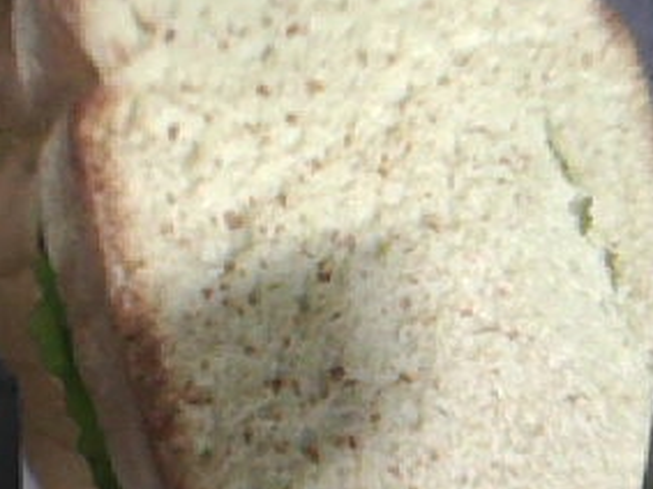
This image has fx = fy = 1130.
What is the distance between the spot at pixel (x=411, y=21) and the spot at pixel (x=268, y=33), measured point to point in cm?
2.4
Work out how far the spot at pixel (x=631, y=118) is from the camera's viewpoint. Measure in cm.
19.2
What's the camera's distance to the spot at pixel (x=148, y=444) in cm?
14.6
Say the depth of the spot at pixel (x=176, y=402). Measure in cm.
14.5
If you measured straight from the spot at pixel (x=268, y=296) to the spot at pixel (x=176, y=402) with a ruler, what would you get in cm?
1.8
is the spot at pixel (x=268, y=33) behind the spot at pixel (x=619, y=271) depth-wise
(Y/N)
N
From where this photo was taken, how far away is the spot at pixel (x=268, y=296) in cm?
15.2
In this picture, how far from the camera is the spot at pixel (x=411, y=21) in cm?
16.7
